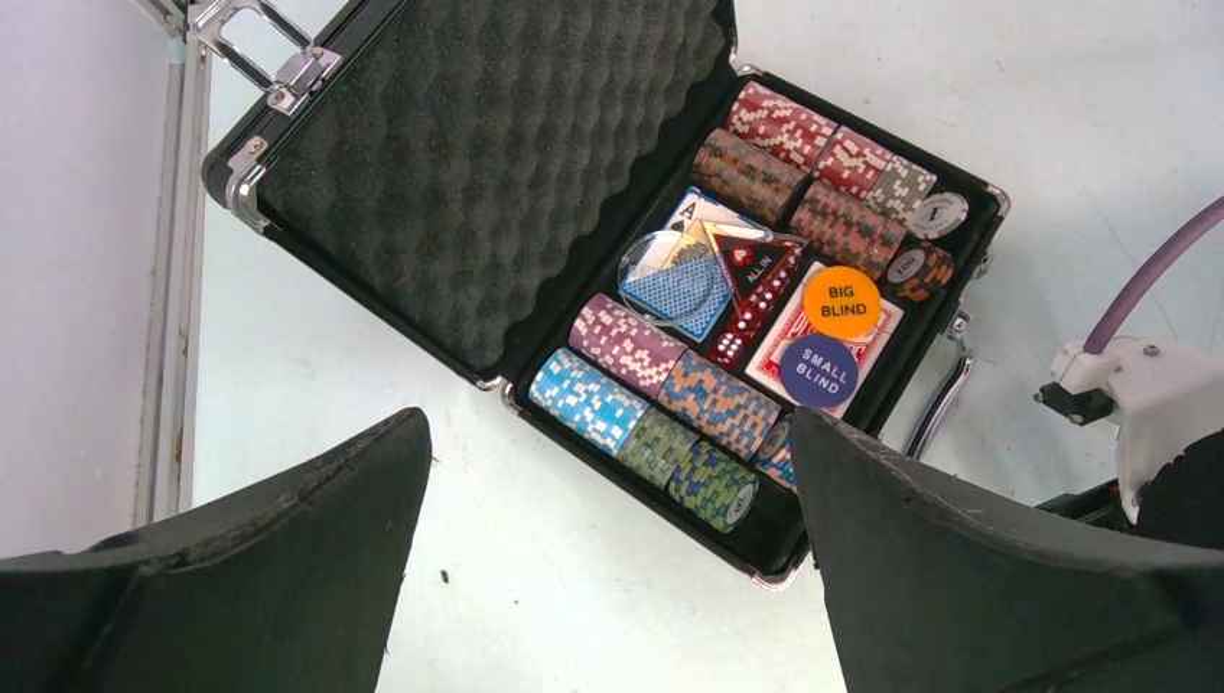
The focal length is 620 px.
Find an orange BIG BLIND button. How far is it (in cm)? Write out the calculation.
Pixel: (839, 295)
Opposite edges: (804, 302), (879, 302)
Size in pixels = 879 - 804 = 75 px
Actual size: about 4.7 cm
Distance from the camera = focal length * actual size / size in pixels = 620 * 4.7 / 75 = 38.9 cm
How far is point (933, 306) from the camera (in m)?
0.378
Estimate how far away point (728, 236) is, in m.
0.410
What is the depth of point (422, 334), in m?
0.321
